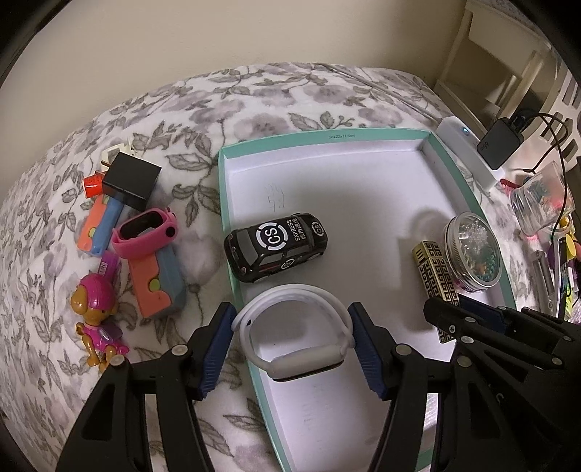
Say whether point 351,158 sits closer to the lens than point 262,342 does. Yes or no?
No
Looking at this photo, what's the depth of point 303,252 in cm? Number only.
13.9
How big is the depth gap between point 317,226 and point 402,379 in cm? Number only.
9.2
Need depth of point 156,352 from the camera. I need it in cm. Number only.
13.7
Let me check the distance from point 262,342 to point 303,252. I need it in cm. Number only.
6.7
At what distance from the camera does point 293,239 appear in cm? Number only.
13.0
